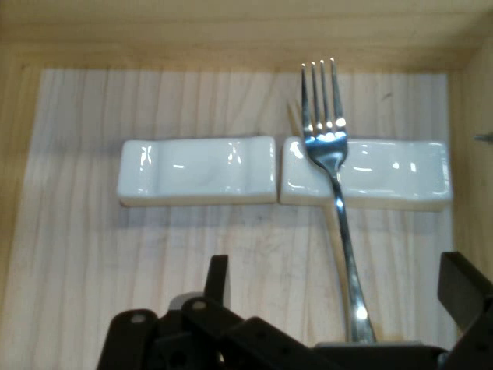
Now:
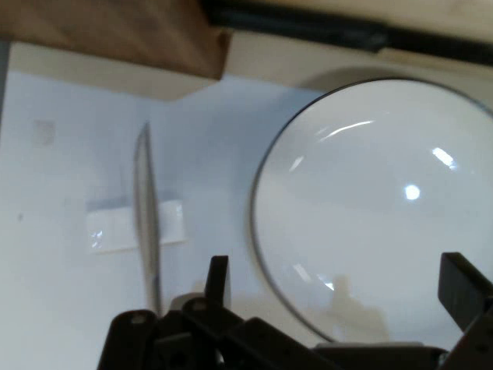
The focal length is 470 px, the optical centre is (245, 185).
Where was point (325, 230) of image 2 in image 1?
out of view
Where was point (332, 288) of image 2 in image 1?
out of view
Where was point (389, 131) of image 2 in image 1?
out of view
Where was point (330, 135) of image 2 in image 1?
out of view
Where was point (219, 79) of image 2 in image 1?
out of view
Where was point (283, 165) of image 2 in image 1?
out of view
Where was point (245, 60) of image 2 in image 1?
out of view
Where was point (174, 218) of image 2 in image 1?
out of view
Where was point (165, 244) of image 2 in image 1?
out of view
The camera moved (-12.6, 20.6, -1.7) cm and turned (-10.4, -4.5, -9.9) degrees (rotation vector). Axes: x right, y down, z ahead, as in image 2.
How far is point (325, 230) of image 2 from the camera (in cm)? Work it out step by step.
Same point in image 1: out of view, so can't triangulate
Estimated depth ≈ 33.8 cm
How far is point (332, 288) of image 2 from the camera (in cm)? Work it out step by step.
Same point in image 1: out of view, so can't triangulate
Estimated depth ≈ 33.2 cm
